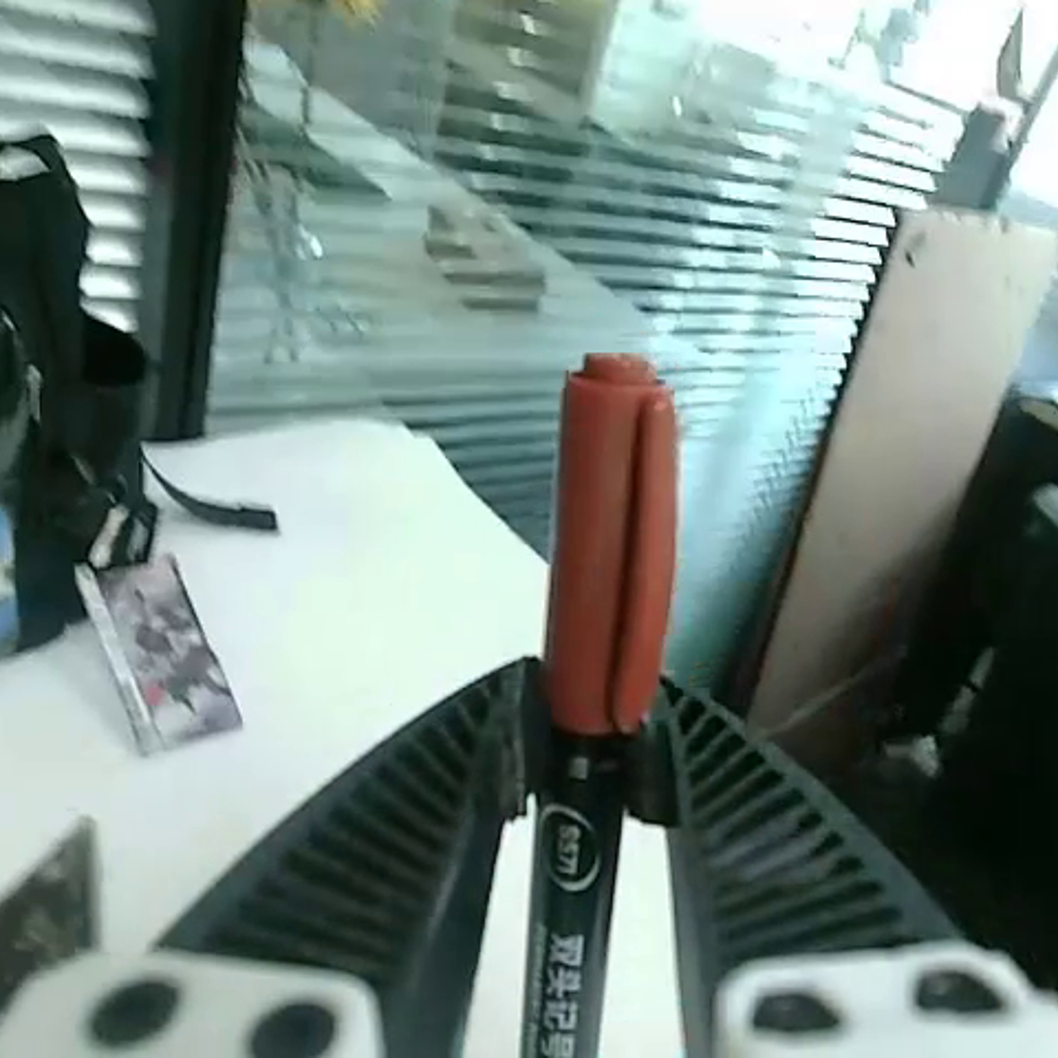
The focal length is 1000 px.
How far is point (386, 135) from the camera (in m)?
0.64
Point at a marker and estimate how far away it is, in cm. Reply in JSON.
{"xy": [609, 530], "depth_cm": 12.0}
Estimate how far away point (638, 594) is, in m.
0.12
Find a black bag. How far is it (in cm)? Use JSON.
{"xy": [9, 309], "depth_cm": 37.4}
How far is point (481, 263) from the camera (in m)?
0.75
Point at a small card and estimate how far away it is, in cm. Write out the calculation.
Location: (159, 651)
Edges: (130, 567), (192, 739)
Span in the image = sqrt((192 - 130)^2 + (739 - 567)^2) = 183 px
Real span ≈ 8.1 cm
Depth = focal length * real span / span in the image = 1000 * 8.1 / 183 = 44.3 cm
